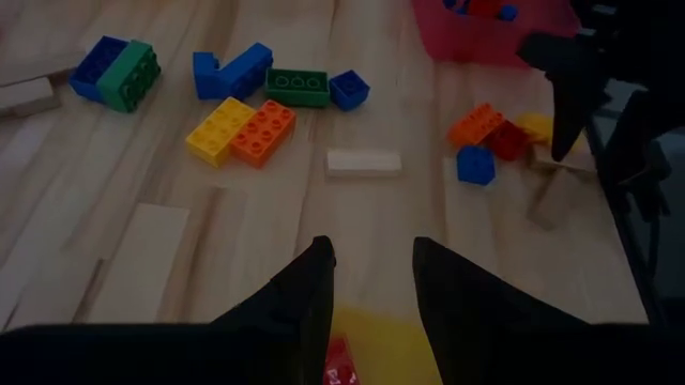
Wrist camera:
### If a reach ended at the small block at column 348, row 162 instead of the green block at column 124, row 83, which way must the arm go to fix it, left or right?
Left.

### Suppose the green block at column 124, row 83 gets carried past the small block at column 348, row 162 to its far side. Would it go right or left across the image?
Right.

